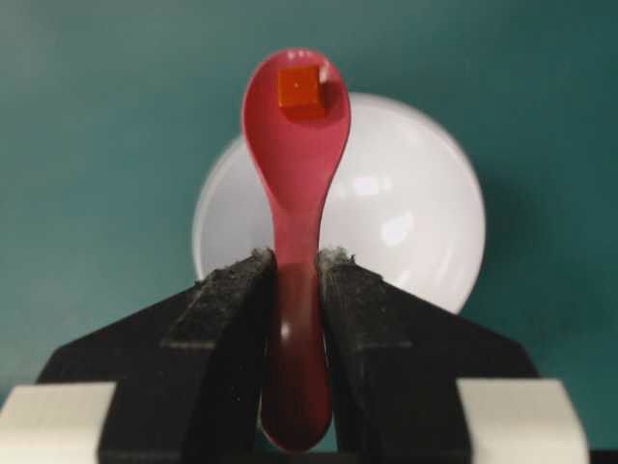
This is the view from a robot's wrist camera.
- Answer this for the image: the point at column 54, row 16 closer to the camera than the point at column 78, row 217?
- no
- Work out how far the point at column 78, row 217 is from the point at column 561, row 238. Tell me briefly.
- Somewhere around 12.5 in.
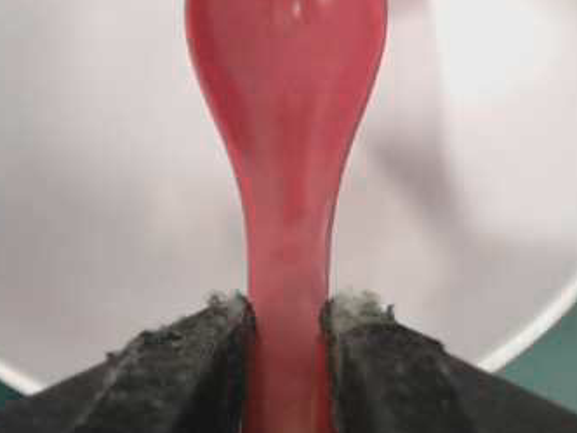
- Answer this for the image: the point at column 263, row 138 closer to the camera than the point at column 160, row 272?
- yes
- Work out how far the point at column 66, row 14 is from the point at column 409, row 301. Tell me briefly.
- Somewhere around 3.6 in.
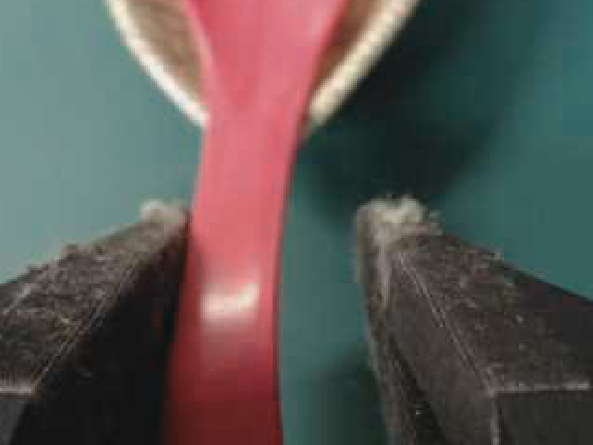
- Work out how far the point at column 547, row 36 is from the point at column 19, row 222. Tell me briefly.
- Somewhere around 3.9 in.
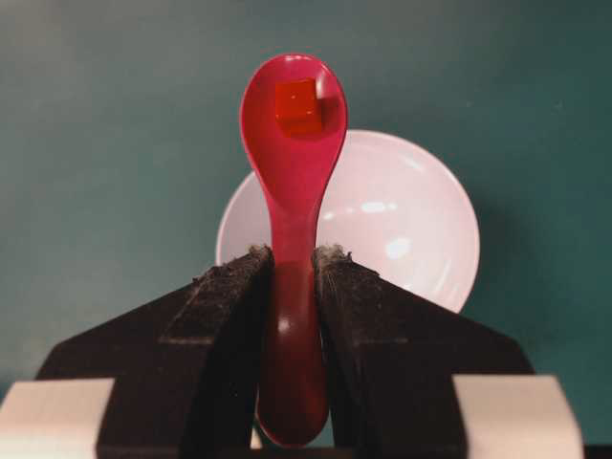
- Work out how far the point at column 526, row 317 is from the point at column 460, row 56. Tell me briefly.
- Somewhere around 8.6 in.
